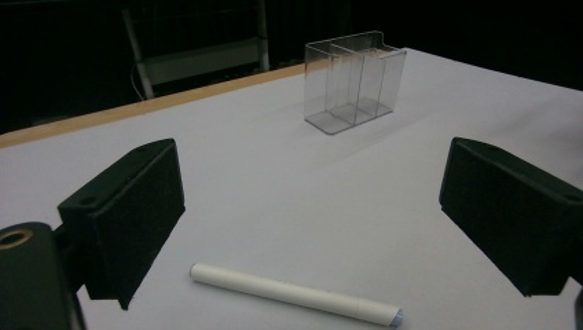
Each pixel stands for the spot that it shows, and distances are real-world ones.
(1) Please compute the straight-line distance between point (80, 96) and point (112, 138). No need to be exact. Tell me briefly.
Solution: Just about 1.7m.
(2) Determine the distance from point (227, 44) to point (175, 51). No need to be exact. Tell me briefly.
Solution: Roughly 0.3m.
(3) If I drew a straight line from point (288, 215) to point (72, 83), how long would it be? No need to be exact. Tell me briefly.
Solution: I get 1.9m.
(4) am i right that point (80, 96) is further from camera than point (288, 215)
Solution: Yep
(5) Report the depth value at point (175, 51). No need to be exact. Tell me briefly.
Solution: Its depth is about 1.9m.
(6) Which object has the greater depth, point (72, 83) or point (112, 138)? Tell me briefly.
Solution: Looks like point (72, 83).
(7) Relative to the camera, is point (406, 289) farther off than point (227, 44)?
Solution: Nope
